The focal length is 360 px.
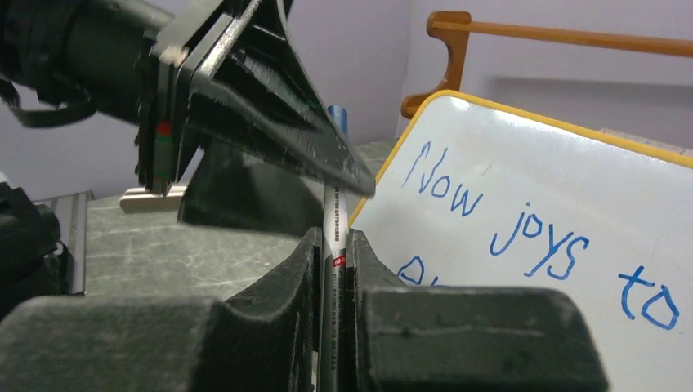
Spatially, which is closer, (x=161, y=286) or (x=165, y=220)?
(x=161, y=286)

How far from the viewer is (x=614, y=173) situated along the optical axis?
23.3 cm

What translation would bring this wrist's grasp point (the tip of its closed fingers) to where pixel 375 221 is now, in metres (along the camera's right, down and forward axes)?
(0.028, 0.008, 0.202)

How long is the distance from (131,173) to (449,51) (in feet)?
2.057

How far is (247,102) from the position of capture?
148mm

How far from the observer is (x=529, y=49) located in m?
0.618

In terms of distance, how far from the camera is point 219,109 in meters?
0.129

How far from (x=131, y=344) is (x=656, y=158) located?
28.5 centimetres

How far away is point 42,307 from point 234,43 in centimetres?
13.2

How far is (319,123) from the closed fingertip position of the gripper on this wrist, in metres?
0.054

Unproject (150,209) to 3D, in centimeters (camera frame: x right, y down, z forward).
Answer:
(-33.5, 2.5, 58.3)

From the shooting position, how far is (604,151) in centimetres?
24.1

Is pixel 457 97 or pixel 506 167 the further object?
pixel 457 97

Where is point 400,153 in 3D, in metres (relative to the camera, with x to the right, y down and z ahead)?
(0.048, -0.041, 0.361)

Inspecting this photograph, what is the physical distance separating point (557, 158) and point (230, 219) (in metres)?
0.231

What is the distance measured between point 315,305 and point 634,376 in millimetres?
198

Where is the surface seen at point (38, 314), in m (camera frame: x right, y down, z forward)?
(-0.031, 0.012, 0.034)

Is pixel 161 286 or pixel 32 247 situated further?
pixel 161 286

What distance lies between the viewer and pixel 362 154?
83.1 centimetres

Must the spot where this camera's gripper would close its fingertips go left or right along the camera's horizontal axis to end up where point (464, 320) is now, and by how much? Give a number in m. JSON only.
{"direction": "right", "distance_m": 0.016}

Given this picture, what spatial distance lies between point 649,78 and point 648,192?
0.388 meters

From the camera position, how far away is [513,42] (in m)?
0.638

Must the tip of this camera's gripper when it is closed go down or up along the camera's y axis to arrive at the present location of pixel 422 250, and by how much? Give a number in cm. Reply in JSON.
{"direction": "down", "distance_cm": 3.0}

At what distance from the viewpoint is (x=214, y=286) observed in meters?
0.444

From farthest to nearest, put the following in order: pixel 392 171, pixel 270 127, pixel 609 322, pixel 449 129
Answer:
1. pixel 392 171
2. pixel 449 129
3. pixel 609 322
4. pixel 270 127

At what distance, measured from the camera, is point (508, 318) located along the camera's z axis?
3.3 centimetres

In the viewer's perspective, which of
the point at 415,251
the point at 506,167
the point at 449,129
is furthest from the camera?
the point at 449,129
